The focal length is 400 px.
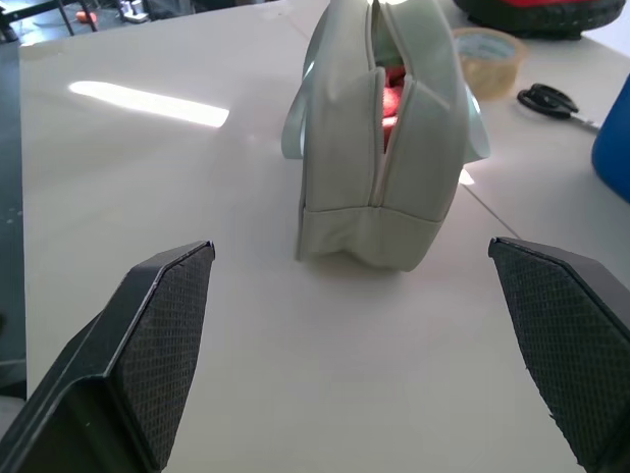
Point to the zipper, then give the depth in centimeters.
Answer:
[378,113], 22.9 centimeters

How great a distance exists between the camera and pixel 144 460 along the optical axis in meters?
0.063

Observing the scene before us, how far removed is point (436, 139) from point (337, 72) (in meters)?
0.070

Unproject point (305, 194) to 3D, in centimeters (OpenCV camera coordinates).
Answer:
(-0.6, -2.6, 24.9)

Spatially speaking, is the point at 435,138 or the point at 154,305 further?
the point at 435,138

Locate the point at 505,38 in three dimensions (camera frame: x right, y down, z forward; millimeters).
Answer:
(239, -249, 503)

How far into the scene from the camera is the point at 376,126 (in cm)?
23.0

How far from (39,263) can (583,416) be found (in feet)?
1.213

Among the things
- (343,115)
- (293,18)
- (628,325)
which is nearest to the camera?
(628,325)

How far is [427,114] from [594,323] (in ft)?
0.596

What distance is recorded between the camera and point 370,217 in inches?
10.23

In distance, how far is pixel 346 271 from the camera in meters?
0.312

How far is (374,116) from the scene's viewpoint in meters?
0.229

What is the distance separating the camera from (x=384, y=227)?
265mm

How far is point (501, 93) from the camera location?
0.491 meters

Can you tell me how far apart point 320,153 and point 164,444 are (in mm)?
184

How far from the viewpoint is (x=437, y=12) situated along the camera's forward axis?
277mm

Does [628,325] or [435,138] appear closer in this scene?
[628,325]
